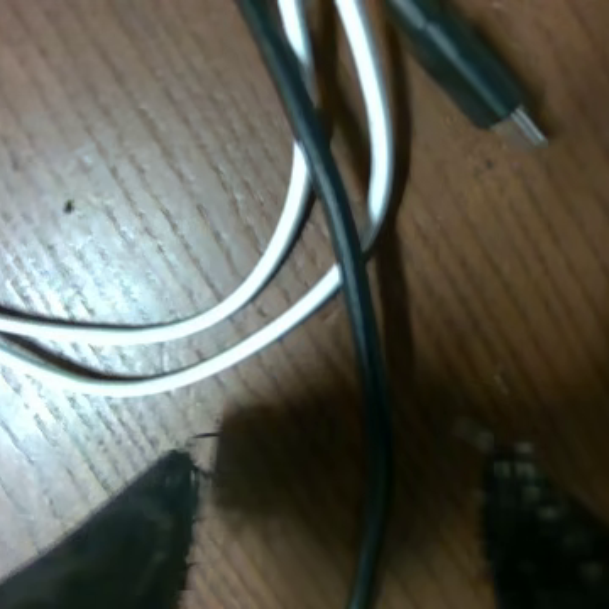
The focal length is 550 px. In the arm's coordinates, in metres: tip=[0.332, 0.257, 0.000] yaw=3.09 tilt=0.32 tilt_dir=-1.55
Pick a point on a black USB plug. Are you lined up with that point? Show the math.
Black USB plug: pixel (457, 58)
Spot straight below the gripper: (327, 479)
Error right in the picture ~ 0.019 m
Error up in the picture ~ 0.073 m
Picture right, in the arm's axes = (cos(yaw), sin(yaw)) = (cos(3.09), sin(3.09)) = (-0.999, 0.052)
Picture up, in the arm's axes = (-sin(yaw), cos(yaw)) = (-0.052, -0.999)
Move = error right * picture right + error up * picture up = 0.019 * (-0.999, 0.052) + 0.073 * (-0.052, -0.999) = (-0.023, -0.072) m
Goal = tip + move = (0.332, 0.257) + (-0.023, -0.072) = (0.309, 0.185) m
Length of the move = sqrt((-0.023)**2 + (-0.072)**2) = 0.076 m
Lined up (within 0.02 m)? 0.076 >= 0.02, so no
